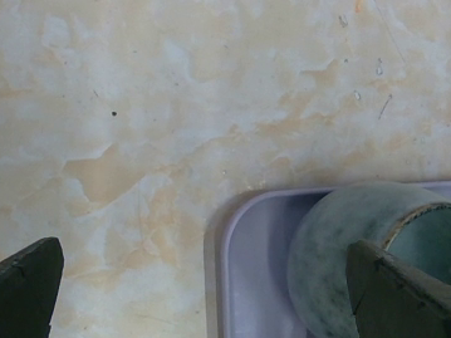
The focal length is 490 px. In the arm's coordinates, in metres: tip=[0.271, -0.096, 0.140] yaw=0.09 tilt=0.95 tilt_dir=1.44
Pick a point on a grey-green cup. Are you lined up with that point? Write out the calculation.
Grey-green cup: at (320, 265)
Going straight down, the gripper lands at: (141, 234)
Error right in the picture ≈ 0.079 m
Error up in the picture ≈ -0.013 m
Picture right, in the arm's axes = (cos(yaw), sin(yaw)) = (cos(0.09), sin(0.09)) = (0.996, 0.090)
Picture up, in the arm's axes = (-sin(yaw), cos(yaw)) = (-0.090, 0.996)
Move = error right × picture right + error up × picture up = 0.079 × (0.996, 0.090) + (-0.013) × (-0.090, 0.996) = (0.080, -0.006) m
Goal = tip + move = (0.271, -0.096) + (0.080, -0.006) = (0.351, -0.102) m
Length of the move = √(0.080² + (-0.006)²) = 0.080 m
Lined up (within 0.02 m)? 0.080 ≥ 0.02, so no
